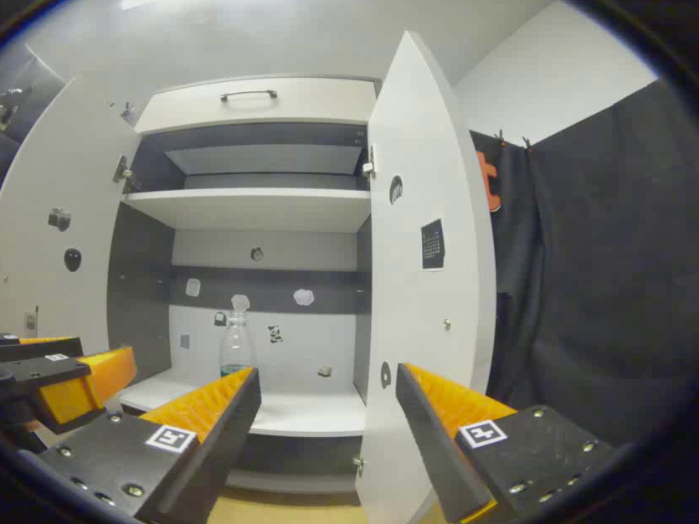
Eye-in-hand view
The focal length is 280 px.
(1) Which is further into the scene, point (259,245) or point (196,384)? Format: JSON
Solution: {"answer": "point (259,245)"}
(2) Which one's nearer, point (204,142) or point (162,281)? Format: JSON
Solution: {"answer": "point (204,142)"}
(3) What's the depth of point (251,323) in this frame? Use cm. Format: JSON
Solution: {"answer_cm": 66.6}
(4) Point (285,430) — depth? Use cm. Format: JSON
Solution: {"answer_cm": 37.2}
(5) Checking: how far is point (385,169) from my camera right now? Use cm. Format: JSON
Solution: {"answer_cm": 35.8}
(6) If you stretched a string from point (259,245) straight to point (204,142), how long would it be? Use cm. Format: JSON
Solution: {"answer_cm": 34.6}
(7) Give the 3D distance separating point (162,281) and point (251,323). Use cm. Format: JSON
Solution: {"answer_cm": 26.7}
